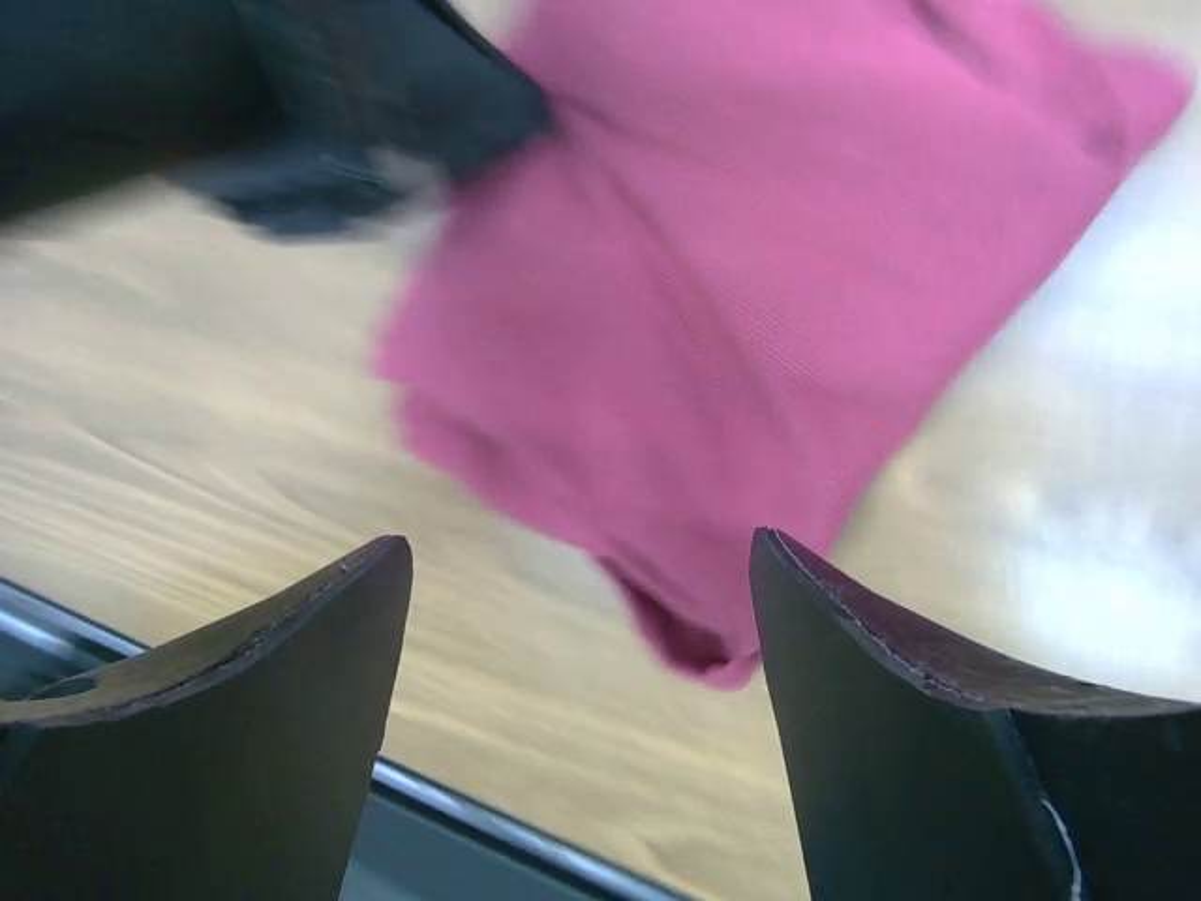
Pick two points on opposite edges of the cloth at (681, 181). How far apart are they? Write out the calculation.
True span ≈ 18.0 cm
Edge pixels: (513, 53), (945, 384)
Apparent span = √((945 - 513)² + (384 - 53)²) = 544 px
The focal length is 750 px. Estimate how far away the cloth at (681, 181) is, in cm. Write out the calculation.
Depth = focal length · true span / apparent span = 750 · 18.0 / 544 = 24.8 cm
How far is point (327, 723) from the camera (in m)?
0.10
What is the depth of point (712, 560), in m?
0.26
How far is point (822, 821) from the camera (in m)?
0.10
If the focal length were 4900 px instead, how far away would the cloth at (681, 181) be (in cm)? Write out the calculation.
Depth = focal length · true span / apparent span = 4900 · 18.0 / 544 = 162.1 cm
